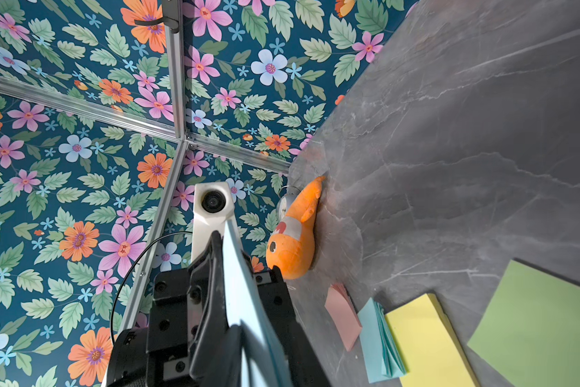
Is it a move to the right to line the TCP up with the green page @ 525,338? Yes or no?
Yes
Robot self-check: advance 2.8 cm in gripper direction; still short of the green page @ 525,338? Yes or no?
Yes
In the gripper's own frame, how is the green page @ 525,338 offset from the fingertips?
19.3 cm right, then 7.0 cm down, then 4.9 cm forward
